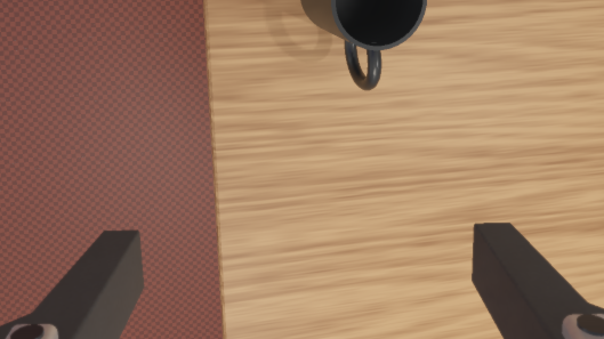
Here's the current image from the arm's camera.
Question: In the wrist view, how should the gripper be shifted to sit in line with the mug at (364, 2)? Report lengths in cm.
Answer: The offset is 5.2 centimeters right and 3.2 centimeters up.

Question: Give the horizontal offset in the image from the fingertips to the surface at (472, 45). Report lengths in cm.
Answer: It comes to 14.8 centimeters right.

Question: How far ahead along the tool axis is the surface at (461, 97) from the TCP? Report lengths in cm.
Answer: Approx. 39.2 centimeters.

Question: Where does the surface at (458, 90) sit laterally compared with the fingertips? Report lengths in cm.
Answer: Looks like 13.8 centimeters right.

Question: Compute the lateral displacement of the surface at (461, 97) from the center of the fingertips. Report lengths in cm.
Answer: Roughly 14.2 centimeters right for the surface at (461, 97).

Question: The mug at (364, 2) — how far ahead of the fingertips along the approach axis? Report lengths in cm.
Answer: Approx. 36.6 centimeters.

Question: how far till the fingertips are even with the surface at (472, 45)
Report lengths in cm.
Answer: Something like 39.2 centimeters.

